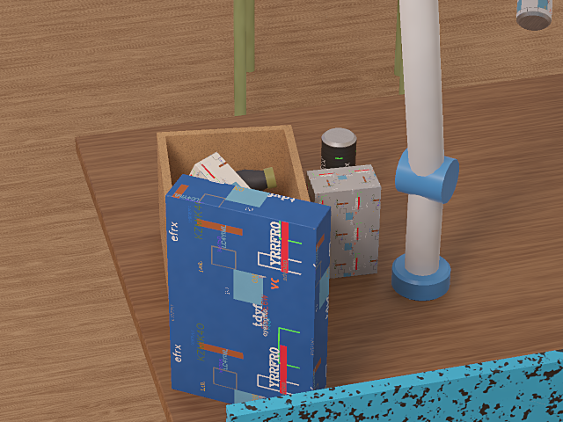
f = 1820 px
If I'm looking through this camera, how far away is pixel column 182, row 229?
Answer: The depth is 2.30 m.
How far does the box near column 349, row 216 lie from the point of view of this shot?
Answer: Somewhere near 2.62 m.
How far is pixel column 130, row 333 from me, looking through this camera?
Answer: I'd estimate 3.70 m.
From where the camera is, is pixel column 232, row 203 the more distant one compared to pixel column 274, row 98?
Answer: No.
